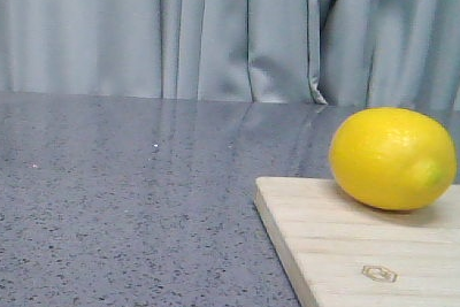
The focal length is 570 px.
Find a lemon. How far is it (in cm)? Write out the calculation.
Location: (390, 154)
Opposite edges: (393, 108), (393, 209)
Size in the image = 209 − 108 = 101 px
Real size ≈ 6.5 cm
Distance = focal length × real size / size in the image = 570 × 6.5 / 101 = 36.7 cm
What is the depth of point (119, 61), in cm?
70.8
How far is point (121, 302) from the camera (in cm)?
29.0
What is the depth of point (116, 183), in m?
0.443
